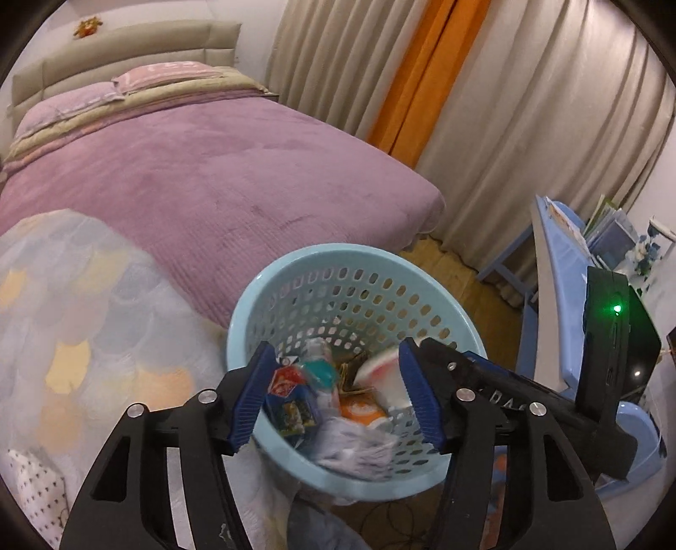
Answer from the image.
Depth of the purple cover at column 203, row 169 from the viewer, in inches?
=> 24.2 inches
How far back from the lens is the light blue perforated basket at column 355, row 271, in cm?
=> 32.0 centimetres
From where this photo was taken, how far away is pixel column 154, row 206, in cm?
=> 47.2 centimetres
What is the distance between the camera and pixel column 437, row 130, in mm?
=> 1368 millimetres
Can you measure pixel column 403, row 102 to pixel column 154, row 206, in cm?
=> 156.3 centimetres
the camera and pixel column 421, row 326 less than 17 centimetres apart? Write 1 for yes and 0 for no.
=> 0
